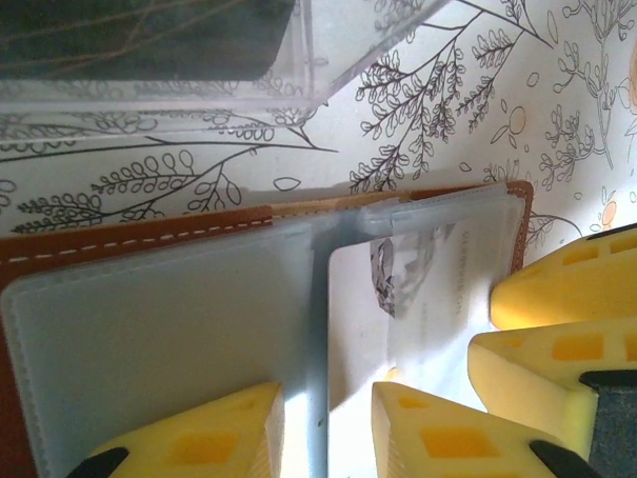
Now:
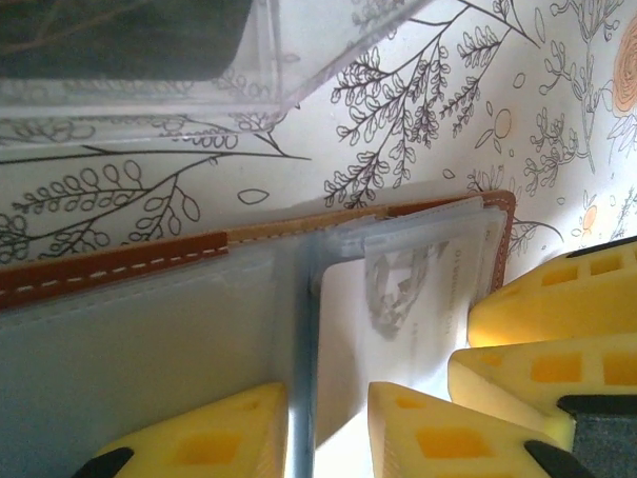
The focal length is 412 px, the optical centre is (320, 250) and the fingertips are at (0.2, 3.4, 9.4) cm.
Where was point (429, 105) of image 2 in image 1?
[445, 103]
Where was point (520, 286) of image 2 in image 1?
[541, 266]
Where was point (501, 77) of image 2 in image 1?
[515, 76]
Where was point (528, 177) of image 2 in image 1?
[543, 172]
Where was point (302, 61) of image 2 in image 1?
[330, 64]
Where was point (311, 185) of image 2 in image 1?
[337, 175]
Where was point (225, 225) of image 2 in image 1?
[268, 202]
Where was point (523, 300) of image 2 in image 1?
[545, 278]
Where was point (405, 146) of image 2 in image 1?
[424, 141]
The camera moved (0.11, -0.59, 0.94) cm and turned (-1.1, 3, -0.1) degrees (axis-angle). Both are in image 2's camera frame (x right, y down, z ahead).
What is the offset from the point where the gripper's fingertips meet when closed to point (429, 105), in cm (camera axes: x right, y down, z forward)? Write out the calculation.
Match in image 1: (445, 103)
Lens distortion: small
Without the rotation = (445, 103) rotated by (1.1, -3, 0.1) degrees = (423, 96)
Shift in y = 96 − 105 = -9 px, too small to triangulate
Estimated depth ≈ 10.3 cm
Right of the camera = (x − centre x) × depth / focal length = (429 − 320) × 10.3 / 412 = 2.7 cm
Down from the camera = (y − centre y) × depth / focal length = (105 − 250) × 10.3 / 412 = -3.6 cm
From the fingertips = (right, down, depth) − fingertips = (2.7, -3.6, 10.3) − (0.2, 3.4, 9.4) = (2.5, -7.0, 0.9) cm
Between the fingers? no
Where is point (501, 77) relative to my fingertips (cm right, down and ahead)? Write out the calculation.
Match in image 1: (515, 76)
Lens distortion: small
Without the rotation = (515, 76) rotated by (1.1, -3, 0.1) degrees = (491, 71)
Shift in x = 491 − 501 = -10 px
Pixels from centre = 491 − 320 = 171 px
Depth = (focal length × move right − pixels from centre × move ahead) / shift = (412 × 0.11 − 171 × 0.94) / (-10) = (45.32 − 160.74) / (-10) = -115.42 / (-10) = 11.5 cm
Right of the camera = (x − centre x) × depth / focal length = (501 − 320) × 11.5 / 412 = 5.1 cm
Down from the camera = (y − centre y) × depth / focal length = (77 − 250) × 11.5 / 412 = -4.8 cm
From the fingertips = (right, down, depth) − fingertips = (5.1, -4.8, 11.5) − (0.2, 3.4, 9.4) = (4.9, -8.2, 2.1) cm
Between the fingers? no
